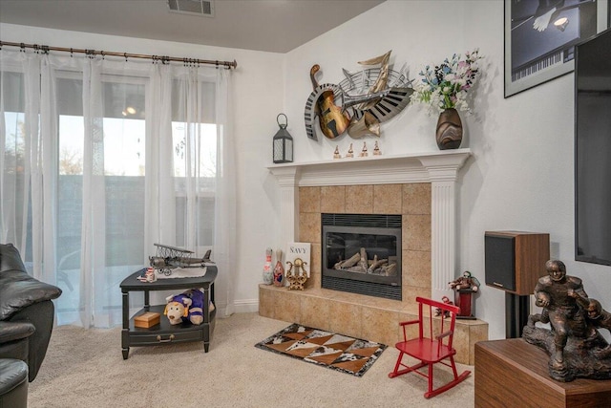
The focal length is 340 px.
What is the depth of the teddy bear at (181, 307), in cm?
264.3
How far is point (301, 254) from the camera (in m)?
3.356
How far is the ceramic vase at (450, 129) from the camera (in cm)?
238.3
